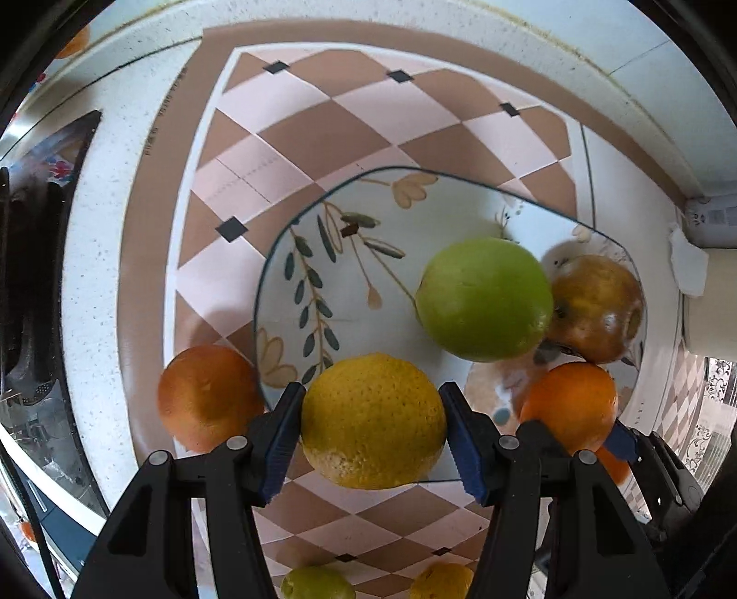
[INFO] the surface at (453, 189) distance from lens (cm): 12.3
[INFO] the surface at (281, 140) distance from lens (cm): 13.5
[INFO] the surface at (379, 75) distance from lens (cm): 13.6
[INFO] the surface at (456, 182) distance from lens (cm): 12.1
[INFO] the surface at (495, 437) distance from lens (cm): 7.8
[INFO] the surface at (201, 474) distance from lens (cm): 6.2
